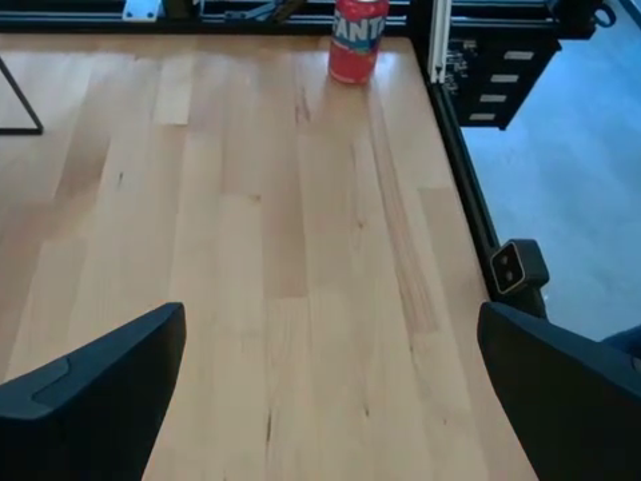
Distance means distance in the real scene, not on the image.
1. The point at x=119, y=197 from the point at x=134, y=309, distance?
Around 142 mm
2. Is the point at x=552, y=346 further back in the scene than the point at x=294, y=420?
Nope
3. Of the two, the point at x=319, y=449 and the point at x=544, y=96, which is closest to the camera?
The point at x=319, y=449
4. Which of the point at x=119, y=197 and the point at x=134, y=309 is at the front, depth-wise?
The point at x=134, y=309
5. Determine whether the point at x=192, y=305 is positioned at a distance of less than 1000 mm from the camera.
Yep
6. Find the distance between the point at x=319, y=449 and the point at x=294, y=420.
Around 32 mm
